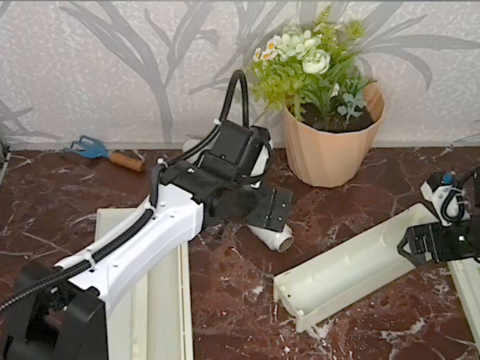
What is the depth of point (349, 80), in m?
1.089
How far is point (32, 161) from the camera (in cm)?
119.9
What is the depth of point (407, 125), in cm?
123.7
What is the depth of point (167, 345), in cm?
85.9
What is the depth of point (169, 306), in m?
0.900
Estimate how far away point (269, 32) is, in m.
1.055
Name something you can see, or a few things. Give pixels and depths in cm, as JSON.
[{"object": "potted green plant", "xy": [310, 72], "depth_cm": 94.1}, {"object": "blue garden trowel", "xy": [84, 147], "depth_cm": 123.8}]
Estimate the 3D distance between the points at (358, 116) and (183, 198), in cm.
58.6
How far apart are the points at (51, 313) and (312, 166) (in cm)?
66.5
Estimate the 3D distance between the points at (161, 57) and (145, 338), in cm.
55.7
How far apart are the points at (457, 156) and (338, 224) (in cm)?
34.9
